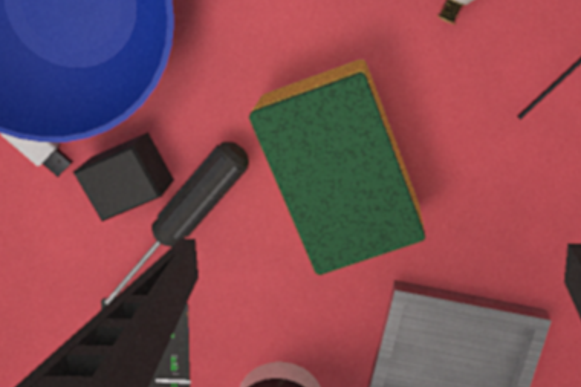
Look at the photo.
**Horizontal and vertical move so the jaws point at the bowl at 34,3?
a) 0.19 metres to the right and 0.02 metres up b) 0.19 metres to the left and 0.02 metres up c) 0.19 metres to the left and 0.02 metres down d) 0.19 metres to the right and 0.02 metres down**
b)

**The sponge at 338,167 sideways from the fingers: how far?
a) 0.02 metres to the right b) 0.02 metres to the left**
b)

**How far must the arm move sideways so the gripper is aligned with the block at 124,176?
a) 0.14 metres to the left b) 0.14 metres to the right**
a)

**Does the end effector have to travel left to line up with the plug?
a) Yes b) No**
a)

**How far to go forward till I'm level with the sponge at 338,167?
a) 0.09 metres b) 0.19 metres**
b)

